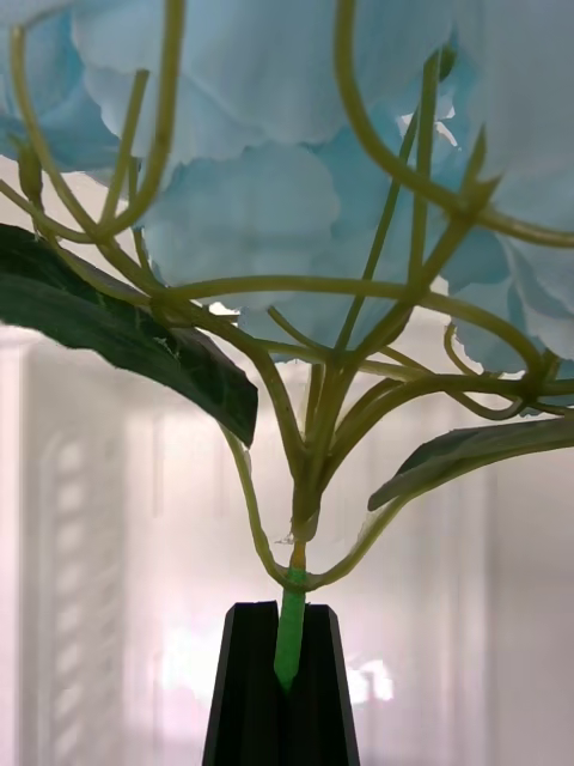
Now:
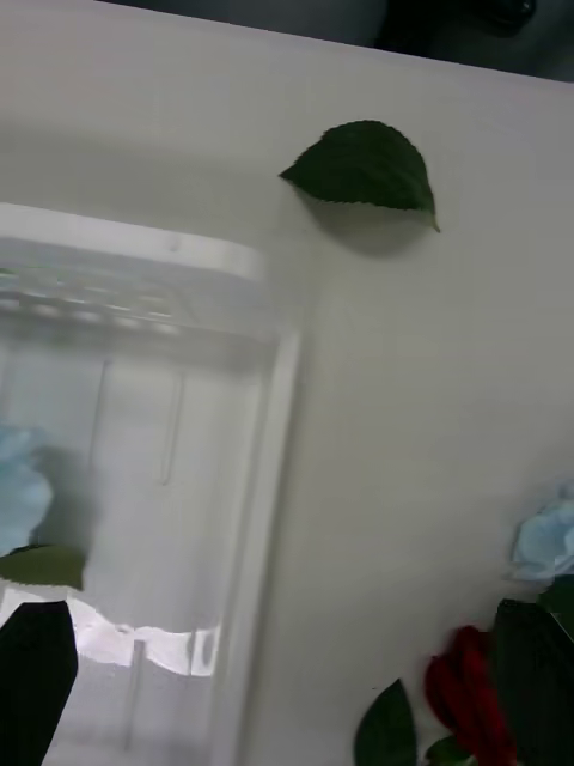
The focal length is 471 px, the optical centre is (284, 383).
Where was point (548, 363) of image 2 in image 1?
out of view
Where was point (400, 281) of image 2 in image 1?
out of view
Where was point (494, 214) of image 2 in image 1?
out of view
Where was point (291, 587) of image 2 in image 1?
[511, 608]
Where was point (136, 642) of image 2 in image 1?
[366, 670]
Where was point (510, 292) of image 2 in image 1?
out of view
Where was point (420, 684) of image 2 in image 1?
out of view
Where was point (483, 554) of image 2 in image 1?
out of view
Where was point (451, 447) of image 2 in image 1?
out of view
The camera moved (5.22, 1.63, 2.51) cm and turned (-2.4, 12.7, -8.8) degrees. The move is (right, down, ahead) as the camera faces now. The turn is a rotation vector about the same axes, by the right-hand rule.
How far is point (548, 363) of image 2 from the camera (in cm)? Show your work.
Same point in image 1: out of view, so can't triangulate
Depth ≈ 33.5 cm
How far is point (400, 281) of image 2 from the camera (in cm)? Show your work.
Same point in image 1: out of view, so can't triangulate
Depth ≈ 32.7 cm
